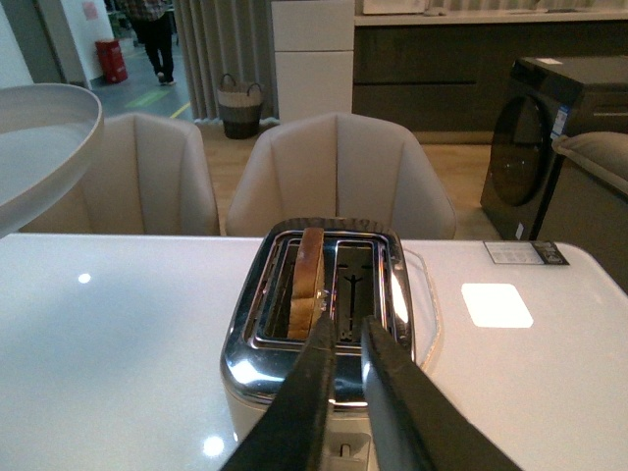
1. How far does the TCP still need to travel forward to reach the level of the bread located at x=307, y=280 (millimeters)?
190
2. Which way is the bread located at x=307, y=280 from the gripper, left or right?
left
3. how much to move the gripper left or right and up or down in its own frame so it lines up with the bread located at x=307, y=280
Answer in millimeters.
14 to the left; 123 down
